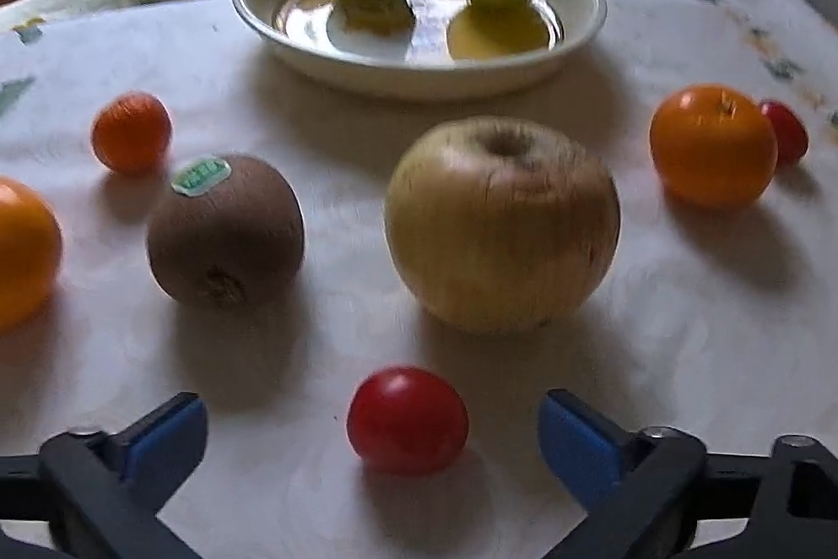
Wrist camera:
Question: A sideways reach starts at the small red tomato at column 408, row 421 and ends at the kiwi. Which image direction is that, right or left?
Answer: left

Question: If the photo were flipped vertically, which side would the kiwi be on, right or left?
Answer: left

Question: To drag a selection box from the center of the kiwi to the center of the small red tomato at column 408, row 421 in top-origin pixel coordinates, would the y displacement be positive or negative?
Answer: positive

